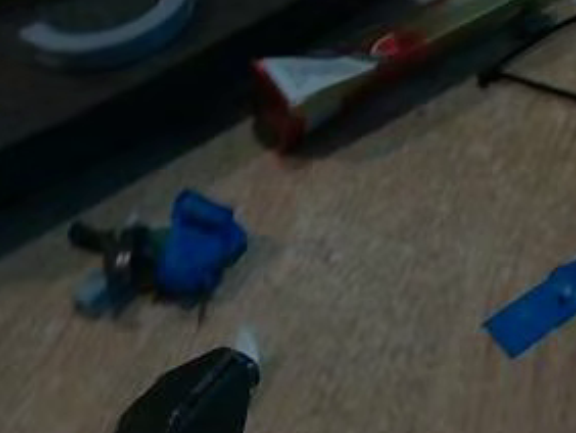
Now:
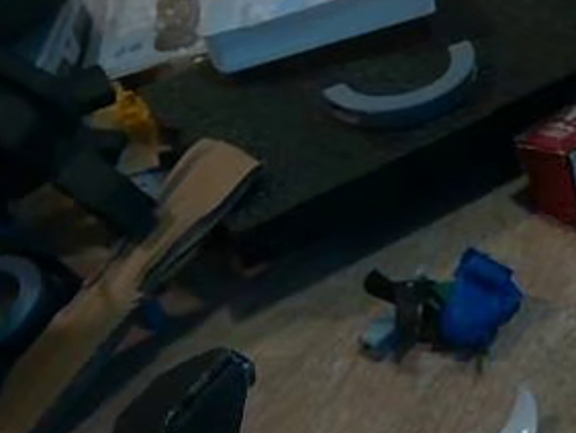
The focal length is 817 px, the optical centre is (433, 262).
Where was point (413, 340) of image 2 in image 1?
[132, 292]
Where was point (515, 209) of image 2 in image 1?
[250, 146]
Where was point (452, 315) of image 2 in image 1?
[167, 261]
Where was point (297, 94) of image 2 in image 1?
out of view
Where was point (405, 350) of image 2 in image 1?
[124, 304]
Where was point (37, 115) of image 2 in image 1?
out of view
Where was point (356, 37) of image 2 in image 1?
out of view
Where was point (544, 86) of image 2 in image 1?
[263, 17]
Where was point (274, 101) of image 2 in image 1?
out of view
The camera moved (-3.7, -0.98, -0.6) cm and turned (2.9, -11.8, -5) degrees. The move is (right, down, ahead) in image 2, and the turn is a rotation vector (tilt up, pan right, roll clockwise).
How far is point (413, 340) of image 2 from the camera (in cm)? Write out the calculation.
Match in image 1: (132, 292)
Lens distortion: small
Corrected for the turn = (132, 292) rotated by (-2.9, 11.8, 5) degrees = (308, 313)
Parallax in x = 308 - 413 = -105 px
Pixels from centre = 308 - 433 = -125 px
Depth = (focal length * move right - pixels from centre * move ahead) / parallax = (817 * (-3.7) - (-125) * (-0.6)) / (-105) = (-3022.9 - 75) / (-105) = -3097.9 / (-105) = 29.5 cm
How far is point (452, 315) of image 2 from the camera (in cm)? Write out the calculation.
Match in image 1: (167, 261)
Lens distortion: small
Corrected for the turn = (167, 261) rotated by (-2.9, 11.8, 5) degrees = (343, 287)
Parallax in x = 343 - 452 = -109 px
Pixels from centre = 343 - 433 = -90 px
Depth = (focal length * move right - pixels from centre * move ahead) / parallax = (817 * (-3.7) - (-90) * (-0.6)) / (-109) = (-3022.9 - 54) / (-109) = -3076.9 / (-109) = 28.2 cm
